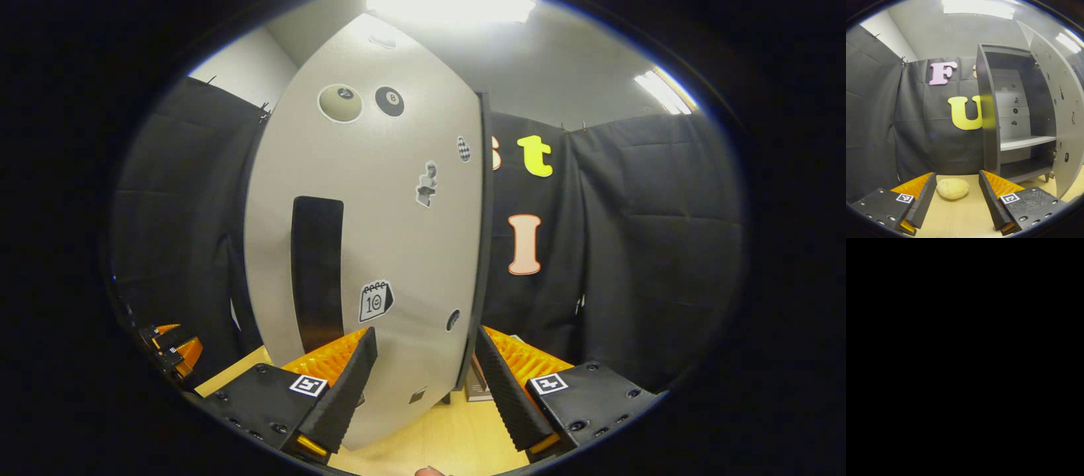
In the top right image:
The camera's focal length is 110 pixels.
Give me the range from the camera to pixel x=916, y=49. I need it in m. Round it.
approx. 1.79m
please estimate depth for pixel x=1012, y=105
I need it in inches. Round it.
approx. 28in
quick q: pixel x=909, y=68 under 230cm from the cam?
yes
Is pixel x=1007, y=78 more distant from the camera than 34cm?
yes
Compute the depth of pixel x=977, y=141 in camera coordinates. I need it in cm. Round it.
approx. 82cm
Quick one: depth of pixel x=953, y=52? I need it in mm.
approx. 2066mm
